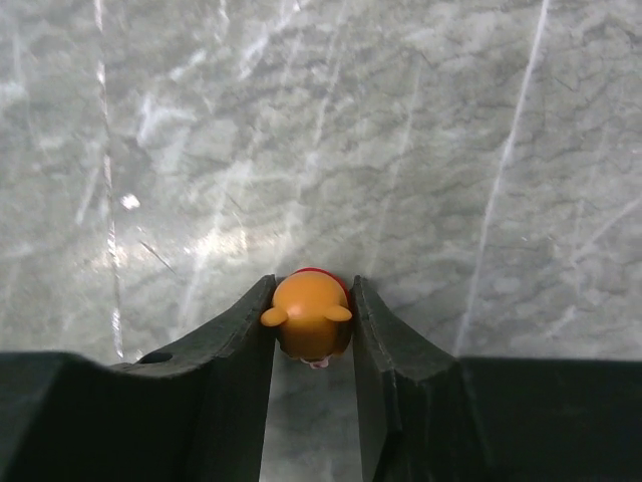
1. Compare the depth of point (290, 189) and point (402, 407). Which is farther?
point (290, 189)
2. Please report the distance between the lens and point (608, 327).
148 mm
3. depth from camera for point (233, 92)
160 mm
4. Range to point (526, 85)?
157 mm
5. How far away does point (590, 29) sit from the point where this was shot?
158 mm
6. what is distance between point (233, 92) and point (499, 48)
110 mm
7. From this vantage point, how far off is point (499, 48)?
158 mm
